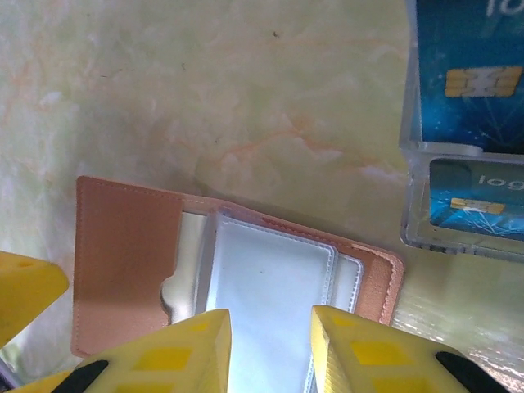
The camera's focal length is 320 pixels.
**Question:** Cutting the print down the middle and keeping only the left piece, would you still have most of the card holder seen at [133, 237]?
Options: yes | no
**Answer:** yes

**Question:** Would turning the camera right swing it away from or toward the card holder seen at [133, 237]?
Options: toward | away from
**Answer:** away from

